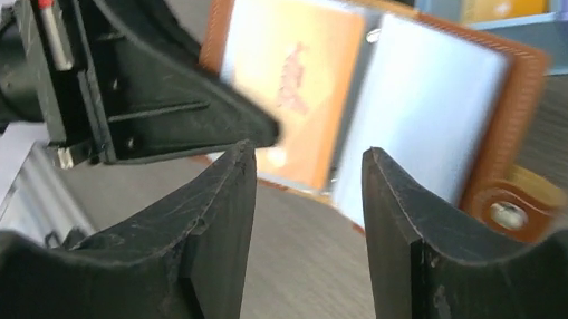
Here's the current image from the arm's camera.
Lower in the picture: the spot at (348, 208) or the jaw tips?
The spot at (348, 208).
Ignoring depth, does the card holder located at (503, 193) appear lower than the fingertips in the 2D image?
Yes.
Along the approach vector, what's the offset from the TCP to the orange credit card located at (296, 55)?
~2.7 inches.
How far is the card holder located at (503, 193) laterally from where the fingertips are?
Right by 2.8 inches.
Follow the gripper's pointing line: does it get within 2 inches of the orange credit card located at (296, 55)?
Yes.
